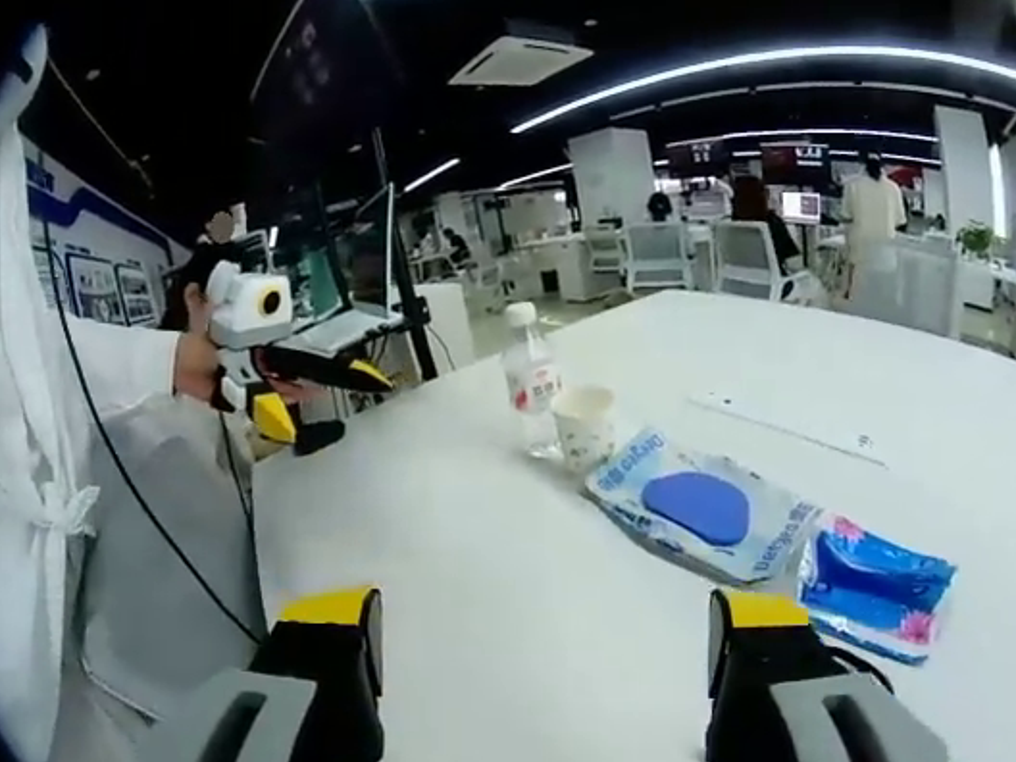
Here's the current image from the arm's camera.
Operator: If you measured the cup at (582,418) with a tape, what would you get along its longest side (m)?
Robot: I'd guess 0.092 m.
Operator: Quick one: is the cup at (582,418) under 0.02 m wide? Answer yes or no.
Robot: No
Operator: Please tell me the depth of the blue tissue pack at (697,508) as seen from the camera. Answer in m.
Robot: I'd estimate 0.335 m.
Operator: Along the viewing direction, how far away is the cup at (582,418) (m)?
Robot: The depth is 0.384 m.
